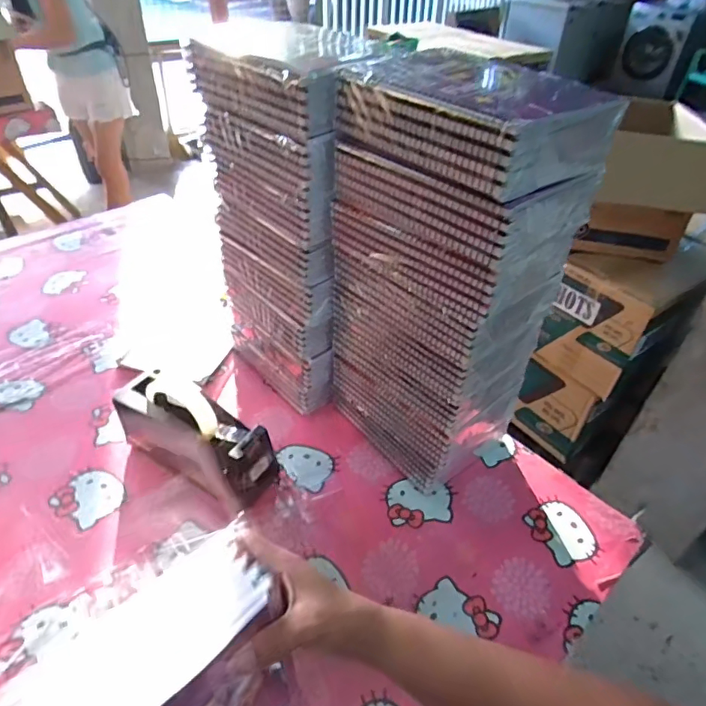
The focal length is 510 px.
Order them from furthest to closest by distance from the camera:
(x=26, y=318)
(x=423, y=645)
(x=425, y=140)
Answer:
(x=26, y=318) → (x=425, y=140) → (x=423, y=645)

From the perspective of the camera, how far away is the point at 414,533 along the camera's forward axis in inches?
23.92

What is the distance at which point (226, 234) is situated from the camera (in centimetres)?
66.4

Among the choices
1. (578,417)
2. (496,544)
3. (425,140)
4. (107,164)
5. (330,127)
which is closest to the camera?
(425,140)

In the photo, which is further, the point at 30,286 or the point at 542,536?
the point at 30,286

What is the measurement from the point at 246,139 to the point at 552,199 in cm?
31.7

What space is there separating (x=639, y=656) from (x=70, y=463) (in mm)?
1563

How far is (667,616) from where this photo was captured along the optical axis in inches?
55.04

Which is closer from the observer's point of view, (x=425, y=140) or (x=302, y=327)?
(x=425, y=140)

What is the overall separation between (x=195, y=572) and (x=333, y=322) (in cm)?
37.3

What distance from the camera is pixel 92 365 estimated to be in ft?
2.627

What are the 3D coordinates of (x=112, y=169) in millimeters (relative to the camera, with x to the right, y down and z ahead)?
(-1123, -857, 2371)

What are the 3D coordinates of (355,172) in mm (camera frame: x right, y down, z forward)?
(2, -171, 481)

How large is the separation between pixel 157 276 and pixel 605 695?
3.088ft

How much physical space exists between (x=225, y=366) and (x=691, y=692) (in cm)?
148.7

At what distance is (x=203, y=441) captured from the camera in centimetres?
61.0

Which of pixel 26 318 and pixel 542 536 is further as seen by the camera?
pixel 26 318

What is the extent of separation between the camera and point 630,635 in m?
1.434

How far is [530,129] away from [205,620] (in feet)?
1.259

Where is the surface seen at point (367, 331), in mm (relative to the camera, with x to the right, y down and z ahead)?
(17, -25, 599)

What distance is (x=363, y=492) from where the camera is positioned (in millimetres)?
648

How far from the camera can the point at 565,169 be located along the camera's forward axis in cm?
41.2

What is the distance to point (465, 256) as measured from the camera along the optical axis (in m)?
0.428
